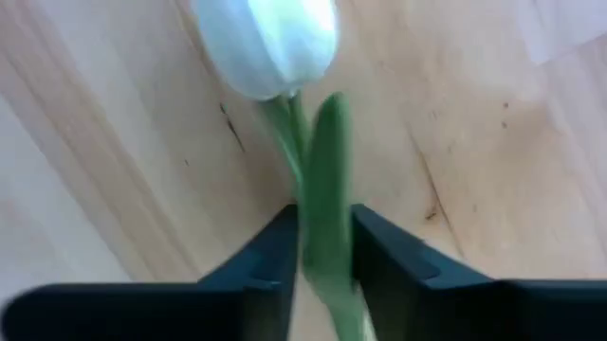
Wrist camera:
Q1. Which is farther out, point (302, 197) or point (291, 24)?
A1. point (302, 197)

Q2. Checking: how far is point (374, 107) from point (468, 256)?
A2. about 6.3 centimetres

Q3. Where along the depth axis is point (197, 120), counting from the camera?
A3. about 9.6 centimetres

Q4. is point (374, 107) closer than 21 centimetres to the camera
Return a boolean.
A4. true

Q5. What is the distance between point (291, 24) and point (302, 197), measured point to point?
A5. about 5.0 centimetres

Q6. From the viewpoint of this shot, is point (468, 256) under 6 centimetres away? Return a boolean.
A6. false

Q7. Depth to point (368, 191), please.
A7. about 10.1 centimetres

